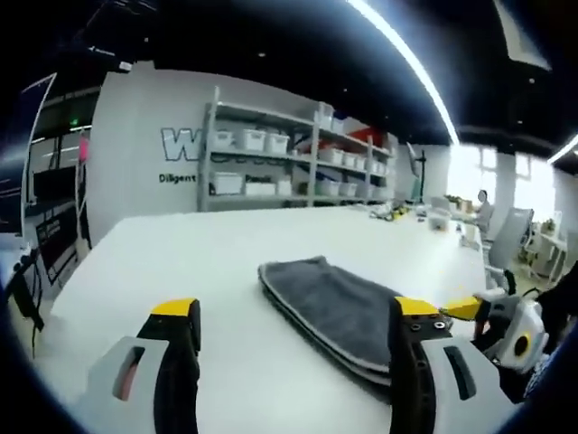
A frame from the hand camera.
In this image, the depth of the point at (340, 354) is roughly 17.8cm.
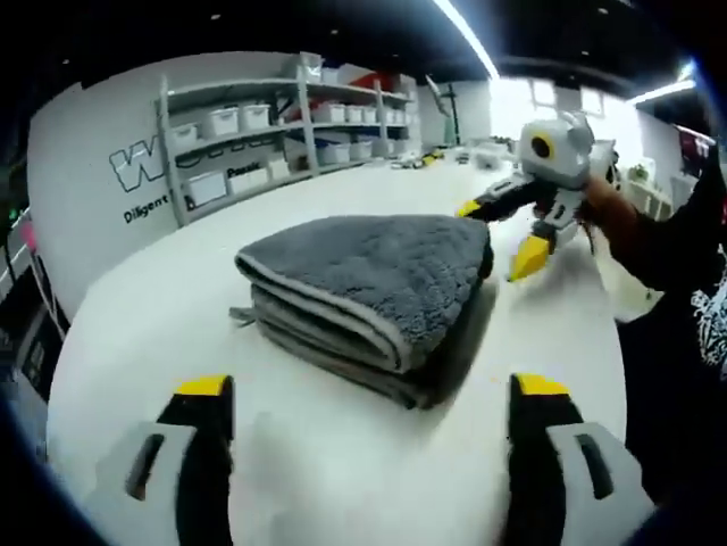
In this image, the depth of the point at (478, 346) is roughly 15.3cm.
